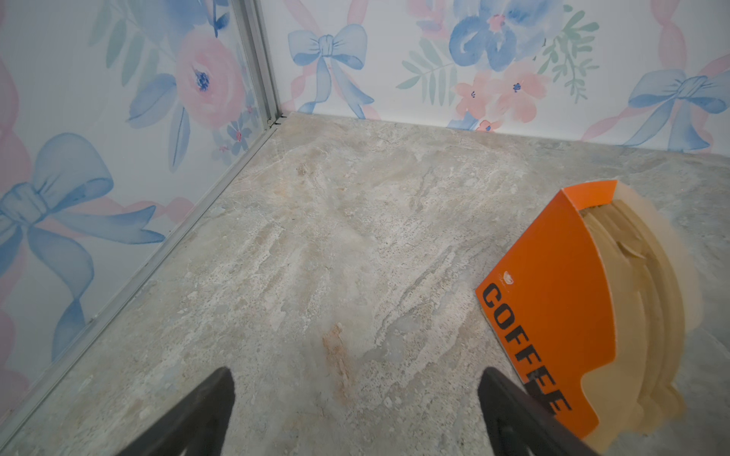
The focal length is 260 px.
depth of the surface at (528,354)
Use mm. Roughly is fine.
185 mm.
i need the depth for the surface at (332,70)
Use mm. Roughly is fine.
476 mm.
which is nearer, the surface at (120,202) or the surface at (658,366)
The surface at (658,366).
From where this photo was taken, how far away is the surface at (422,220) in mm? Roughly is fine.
310 mm.
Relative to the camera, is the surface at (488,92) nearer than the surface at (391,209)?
Nope.
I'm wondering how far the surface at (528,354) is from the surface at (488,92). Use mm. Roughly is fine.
421 mm.
